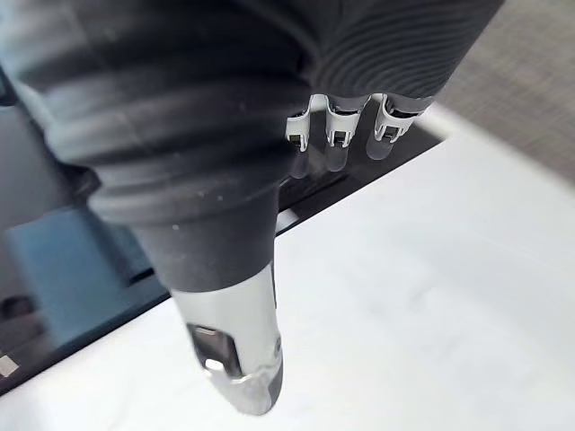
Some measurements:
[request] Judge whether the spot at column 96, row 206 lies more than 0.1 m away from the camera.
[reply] no
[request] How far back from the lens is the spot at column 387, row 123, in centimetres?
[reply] approximately 13.6 cm
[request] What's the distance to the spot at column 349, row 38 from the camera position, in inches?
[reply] approximately 2.5 in
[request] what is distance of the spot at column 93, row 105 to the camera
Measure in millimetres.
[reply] approximately 41 mm
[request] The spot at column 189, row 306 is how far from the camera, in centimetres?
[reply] approximately 6.5 cm
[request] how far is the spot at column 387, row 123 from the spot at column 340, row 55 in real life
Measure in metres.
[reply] approximately 0.077 m
